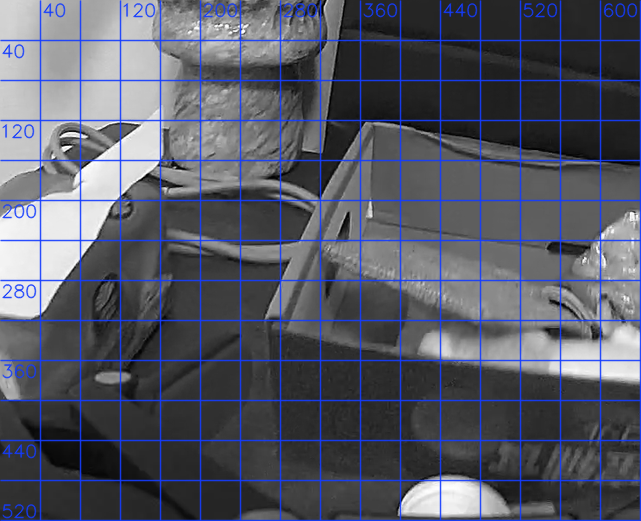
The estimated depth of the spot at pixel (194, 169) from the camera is 48.9 centimetres.
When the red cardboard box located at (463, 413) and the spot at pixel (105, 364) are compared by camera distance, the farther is the spot at pixel (105, 364).
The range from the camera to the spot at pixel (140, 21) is 56.3 centimetres.
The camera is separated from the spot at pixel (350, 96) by 42.3 centimetres.
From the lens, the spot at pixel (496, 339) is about 24.1 centimetres away.
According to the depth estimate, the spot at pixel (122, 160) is 28.3 centimetres from the camera.
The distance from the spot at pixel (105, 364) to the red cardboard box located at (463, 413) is 15.4 centimetres.
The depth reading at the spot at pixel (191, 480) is 7.4 centimetres.
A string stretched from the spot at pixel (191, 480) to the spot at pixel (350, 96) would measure 37.6 centimetres.
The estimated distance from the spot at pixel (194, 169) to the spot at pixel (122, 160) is 20.8 centimetres.
